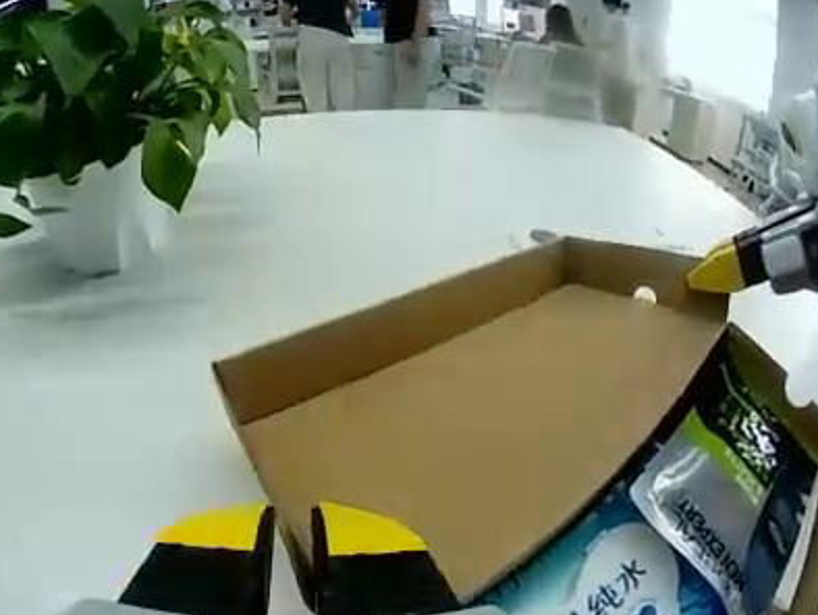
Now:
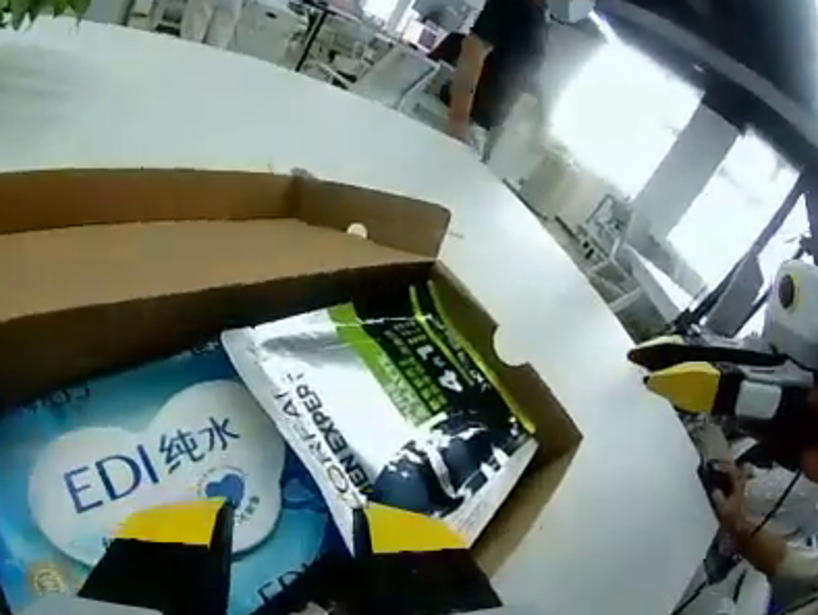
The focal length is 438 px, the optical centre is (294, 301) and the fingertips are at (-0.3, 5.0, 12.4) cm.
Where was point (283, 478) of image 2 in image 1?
[678, 591]
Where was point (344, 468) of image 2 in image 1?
[724, 568]
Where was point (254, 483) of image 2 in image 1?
[662, 605]
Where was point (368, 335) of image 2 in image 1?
[711, 432]
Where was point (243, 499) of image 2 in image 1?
out of view
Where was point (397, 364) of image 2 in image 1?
[736, 451]
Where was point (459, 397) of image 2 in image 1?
[775, 458]
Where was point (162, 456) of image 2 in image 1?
[592, 613]
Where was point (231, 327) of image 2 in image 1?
[632, 479]
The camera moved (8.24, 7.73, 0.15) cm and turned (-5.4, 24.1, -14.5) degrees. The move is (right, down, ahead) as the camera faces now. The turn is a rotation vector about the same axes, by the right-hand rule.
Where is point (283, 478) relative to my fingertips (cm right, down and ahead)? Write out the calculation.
In image 1: (678, 591)
Lens distortion: too large to triangulate
Depth by eye ≈ 16.7 cm
Right of the camera ≈ -0.4 cm
Down from the camera ≈ 7.2 cm
Offset = (right, down, depth) − fingertips = (-0.4, 7.2, 16.7) − (-0.3, 5.0, 12.4) = (-0.1, 2.2, 4.3) cm
If I closed now, would that point be between the fingertips? no
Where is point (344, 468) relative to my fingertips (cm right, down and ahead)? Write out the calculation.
In image 1: (724, 568)
Lens distortion: too large to triangulate
Depth by eye ≈ 16.3 cm
Right of the camera ≈ 2.0 cm
Down from the camera ≈ 6.6 cm
Offset = (right, down, depth) − fingertips = (2.0, 6.6, 16.3) − (-0.3, 5.0, 12.4) = (2.3, 1.6, 3.9) cm
If I closed now, would that point be between the fingertips? no
